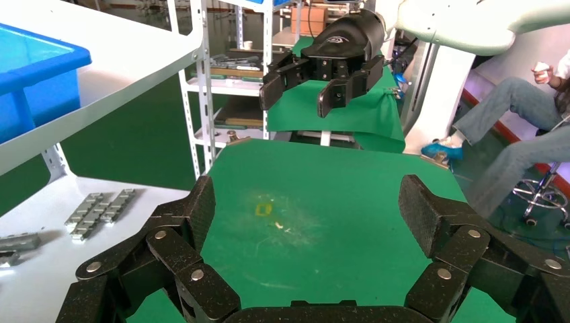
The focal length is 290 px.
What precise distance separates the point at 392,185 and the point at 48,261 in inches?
31.51

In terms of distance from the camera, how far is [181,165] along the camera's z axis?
7.583ft

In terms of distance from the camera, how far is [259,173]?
2.364ft

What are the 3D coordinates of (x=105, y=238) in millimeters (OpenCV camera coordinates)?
(-429, 175, 689)

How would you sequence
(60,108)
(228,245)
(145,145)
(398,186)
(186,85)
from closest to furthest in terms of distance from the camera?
(60,108) < (228,245) < (398,186) < (186,85) < (145,145)

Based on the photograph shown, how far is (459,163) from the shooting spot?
8.469 feet

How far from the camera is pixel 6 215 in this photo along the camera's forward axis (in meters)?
0.747

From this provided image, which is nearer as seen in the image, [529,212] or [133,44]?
[133,44]

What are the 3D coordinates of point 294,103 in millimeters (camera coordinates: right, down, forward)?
(46, -310, 1469)

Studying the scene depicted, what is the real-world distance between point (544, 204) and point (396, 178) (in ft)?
6.906

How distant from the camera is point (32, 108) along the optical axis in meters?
0.280

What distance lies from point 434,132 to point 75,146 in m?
2.944

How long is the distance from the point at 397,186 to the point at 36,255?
843 millimetres

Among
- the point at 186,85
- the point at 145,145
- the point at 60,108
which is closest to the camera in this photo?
the point at 60,108

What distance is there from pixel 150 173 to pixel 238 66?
3.536ft

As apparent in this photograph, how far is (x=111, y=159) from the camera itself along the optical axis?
2333 mm

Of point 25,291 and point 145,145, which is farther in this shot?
point 145,145

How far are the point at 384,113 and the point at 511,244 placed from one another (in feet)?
4.705

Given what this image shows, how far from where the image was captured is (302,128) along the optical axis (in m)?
1.520

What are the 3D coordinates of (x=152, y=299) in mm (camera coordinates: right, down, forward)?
(-198, 199, 432)

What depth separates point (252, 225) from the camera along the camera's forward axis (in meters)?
0.572

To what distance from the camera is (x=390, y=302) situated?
45.8 cm

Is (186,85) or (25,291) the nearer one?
(25,291)
